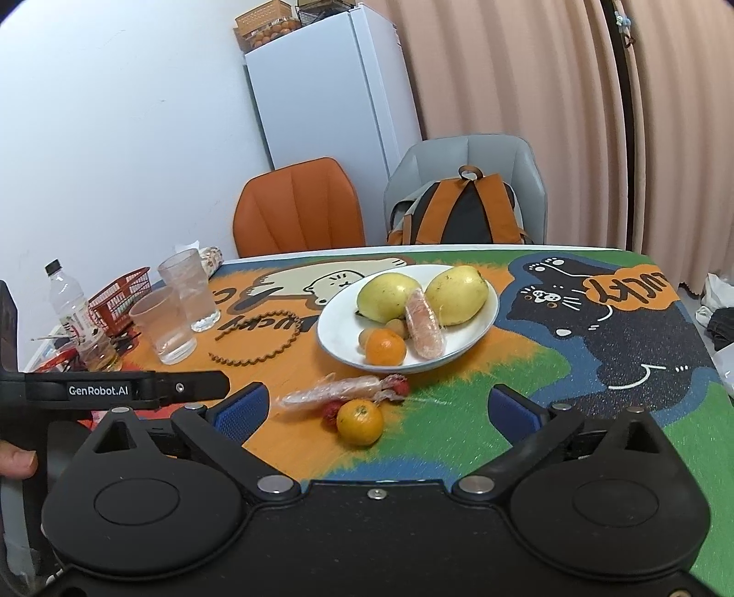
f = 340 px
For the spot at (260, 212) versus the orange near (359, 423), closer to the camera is the orange near (359, 423).
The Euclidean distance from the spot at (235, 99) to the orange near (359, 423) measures 133.8 cm.
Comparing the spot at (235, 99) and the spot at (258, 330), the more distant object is the spot at (235, 99).
